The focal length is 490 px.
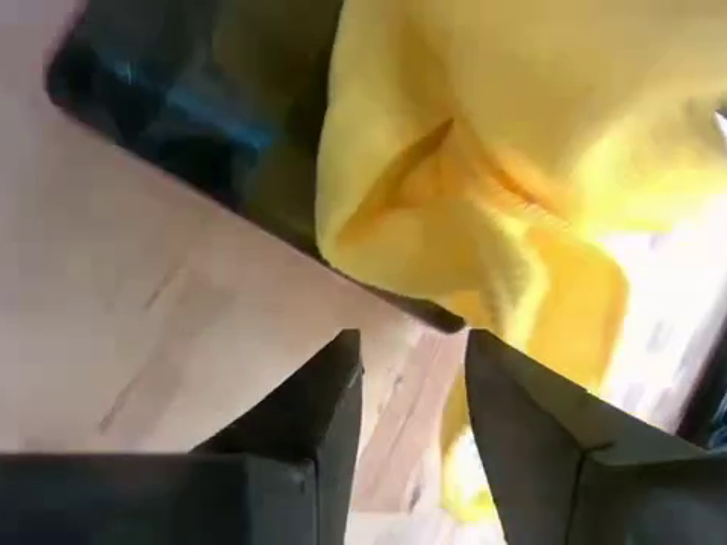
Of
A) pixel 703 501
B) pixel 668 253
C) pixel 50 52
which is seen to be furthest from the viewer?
pixel 668 253

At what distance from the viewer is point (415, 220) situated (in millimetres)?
132

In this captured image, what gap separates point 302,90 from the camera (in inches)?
5.25

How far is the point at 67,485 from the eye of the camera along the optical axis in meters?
0.04

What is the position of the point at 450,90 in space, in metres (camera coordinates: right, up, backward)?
(0.022, 0.046, -0.124)

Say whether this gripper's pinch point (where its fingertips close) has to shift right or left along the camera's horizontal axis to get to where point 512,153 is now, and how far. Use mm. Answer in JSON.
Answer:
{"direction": "right", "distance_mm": 22}

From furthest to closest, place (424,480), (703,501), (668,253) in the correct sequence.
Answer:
(668,253)
(424,480)
(703,501)

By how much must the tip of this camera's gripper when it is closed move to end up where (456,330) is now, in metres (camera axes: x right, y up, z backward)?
(0.023, -0.005, -0.090)

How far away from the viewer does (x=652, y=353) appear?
32.4 centimetres

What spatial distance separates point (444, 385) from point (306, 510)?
15.8cm

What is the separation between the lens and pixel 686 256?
30.9 centimetres

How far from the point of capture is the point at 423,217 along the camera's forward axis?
0.13 m

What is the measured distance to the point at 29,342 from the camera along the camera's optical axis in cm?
11.5

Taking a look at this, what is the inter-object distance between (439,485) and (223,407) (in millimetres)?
123

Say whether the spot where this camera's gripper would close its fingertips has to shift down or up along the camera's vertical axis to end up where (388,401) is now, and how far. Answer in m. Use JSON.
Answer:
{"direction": "down", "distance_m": 0.031}

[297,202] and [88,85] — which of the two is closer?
[88,85]

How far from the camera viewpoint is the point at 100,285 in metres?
0.12

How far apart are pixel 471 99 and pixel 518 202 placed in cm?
2.9

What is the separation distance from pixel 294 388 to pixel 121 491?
42 millimetres

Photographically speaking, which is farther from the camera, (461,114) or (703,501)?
(461,114)

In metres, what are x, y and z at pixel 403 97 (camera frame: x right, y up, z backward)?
(0.011, 0.046, -0.130)

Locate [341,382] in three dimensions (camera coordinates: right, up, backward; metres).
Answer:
(-0.003, -0.017, -0.078)

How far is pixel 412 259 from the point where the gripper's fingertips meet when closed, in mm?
32

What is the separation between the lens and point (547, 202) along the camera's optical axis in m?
0.12

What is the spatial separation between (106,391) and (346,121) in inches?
3.67

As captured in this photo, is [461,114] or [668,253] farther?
[668,253]

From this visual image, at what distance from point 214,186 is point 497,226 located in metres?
0.07
